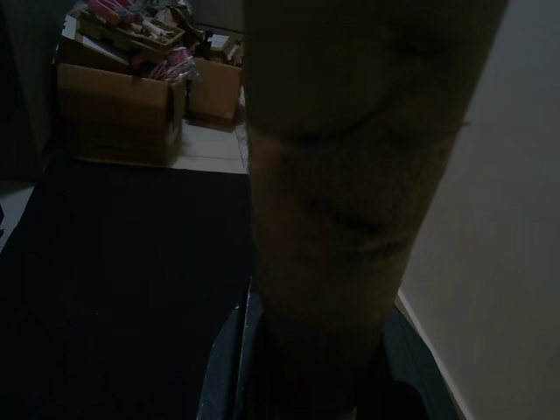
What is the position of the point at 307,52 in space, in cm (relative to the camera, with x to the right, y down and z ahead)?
(0.4, -2.1, 4.9)

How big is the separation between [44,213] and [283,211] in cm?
113.6

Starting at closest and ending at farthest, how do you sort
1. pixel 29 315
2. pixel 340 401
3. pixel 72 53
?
pixel 340 401 < pixel 29 315 < pixel 72 53

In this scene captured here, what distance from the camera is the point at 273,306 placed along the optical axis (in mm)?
65

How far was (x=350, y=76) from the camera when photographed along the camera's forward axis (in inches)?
1.98

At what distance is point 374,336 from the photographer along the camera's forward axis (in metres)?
0.067

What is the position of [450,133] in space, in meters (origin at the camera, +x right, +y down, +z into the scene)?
(0.027, -0.012, 0.057)

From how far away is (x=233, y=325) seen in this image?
0.076 metres

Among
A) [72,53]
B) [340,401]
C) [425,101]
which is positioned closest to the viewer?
[425,101]

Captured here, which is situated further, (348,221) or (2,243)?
(2,243)

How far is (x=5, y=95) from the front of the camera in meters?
0.889

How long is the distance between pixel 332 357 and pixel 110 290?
90.9cm

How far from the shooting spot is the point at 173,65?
1.208m

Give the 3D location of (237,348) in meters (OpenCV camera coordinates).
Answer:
(-0.009, 0.028, 0.070)

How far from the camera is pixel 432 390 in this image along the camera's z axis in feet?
0.215

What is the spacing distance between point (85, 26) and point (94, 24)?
0.101 ft

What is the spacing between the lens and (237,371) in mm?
66

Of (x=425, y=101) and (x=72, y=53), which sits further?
(x=72, y=53)

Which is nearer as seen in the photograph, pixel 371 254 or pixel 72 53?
pixel 371 254

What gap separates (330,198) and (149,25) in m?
1.388

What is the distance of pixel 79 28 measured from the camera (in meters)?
1.081
